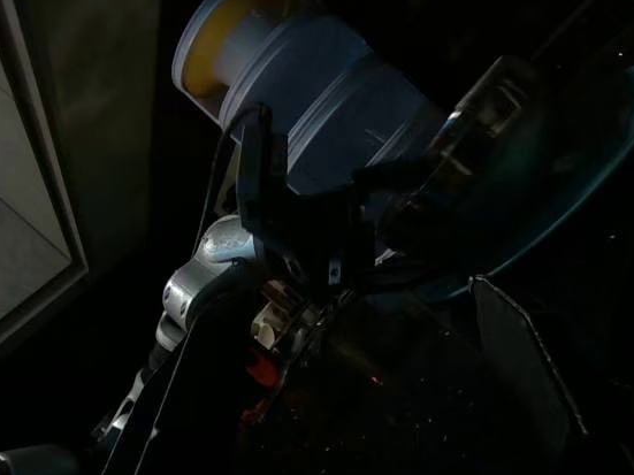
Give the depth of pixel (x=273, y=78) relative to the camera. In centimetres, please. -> roughly 63.2 centimetres
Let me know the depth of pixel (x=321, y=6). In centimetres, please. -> roughly 66.1 centimetres
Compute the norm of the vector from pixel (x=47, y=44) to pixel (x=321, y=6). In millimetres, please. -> roughly 420 millimetres
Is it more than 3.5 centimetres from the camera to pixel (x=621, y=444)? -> yes
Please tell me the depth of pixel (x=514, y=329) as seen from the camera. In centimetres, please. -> roughly 8.8 centimetres
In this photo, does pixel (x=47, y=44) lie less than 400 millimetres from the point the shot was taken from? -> no
